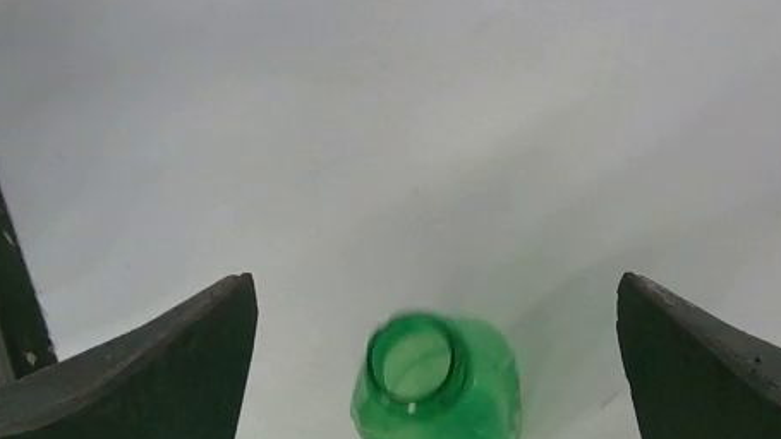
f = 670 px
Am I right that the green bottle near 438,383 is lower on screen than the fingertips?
Yes.
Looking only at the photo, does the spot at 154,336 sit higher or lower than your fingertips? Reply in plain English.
In the photo, the spot at 154,336 appears lower than the fingertips.
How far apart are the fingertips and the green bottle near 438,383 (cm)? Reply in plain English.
The gap from the gripper tips to the green bottle near 438,383 is around 5.0 cm.
